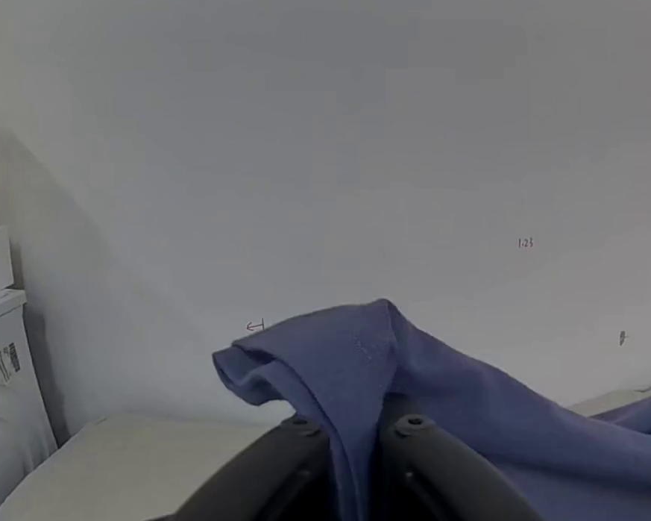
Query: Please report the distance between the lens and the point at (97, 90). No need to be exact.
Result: 906 mm
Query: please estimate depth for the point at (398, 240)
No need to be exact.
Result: 956 mm
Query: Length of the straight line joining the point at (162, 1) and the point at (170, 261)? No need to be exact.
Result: 635 mm
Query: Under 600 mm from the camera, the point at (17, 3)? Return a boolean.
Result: False
